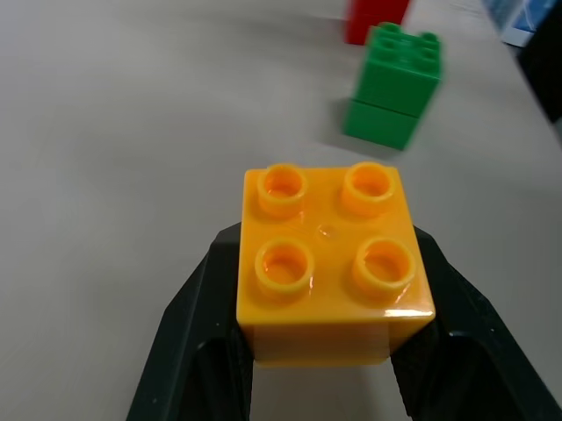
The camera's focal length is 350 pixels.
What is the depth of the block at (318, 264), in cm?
6.7
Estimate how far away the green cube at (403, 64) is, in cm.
14.8
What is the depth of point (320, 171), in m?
0.08
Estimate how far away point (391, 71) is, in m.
0.14
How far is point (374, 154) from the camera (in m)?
0.16
